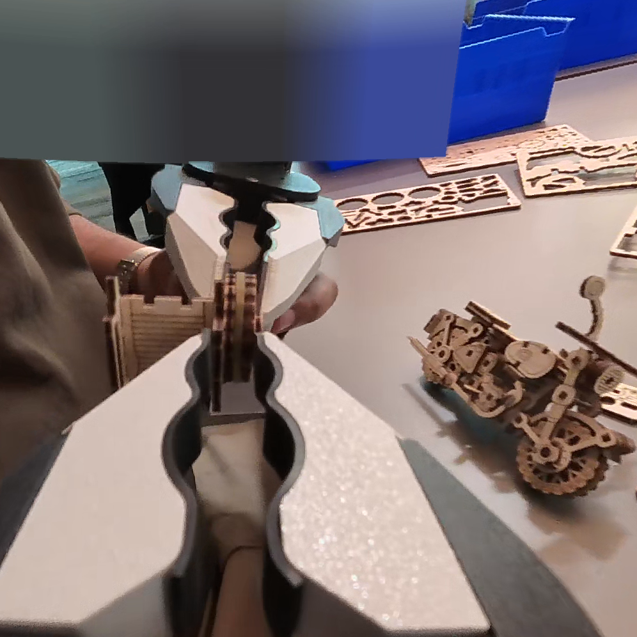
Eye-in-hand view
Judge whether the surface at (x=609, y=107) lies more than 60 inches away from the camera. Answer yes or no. No.
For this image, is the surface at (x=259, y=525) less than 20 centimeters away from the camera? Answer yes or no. No.
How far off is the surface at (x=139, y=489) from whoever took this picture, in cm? About 7.6 centimeters from the camera.
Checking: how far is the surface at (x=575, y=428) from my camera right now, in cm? Roughly 23.5 centimeters from the viewpoint.
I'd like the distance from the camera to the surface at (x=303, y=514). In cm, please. About 7.6 centimeters.
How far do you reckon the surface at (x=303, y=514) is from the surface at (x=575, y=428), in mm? My estimate is 192 millimeters.
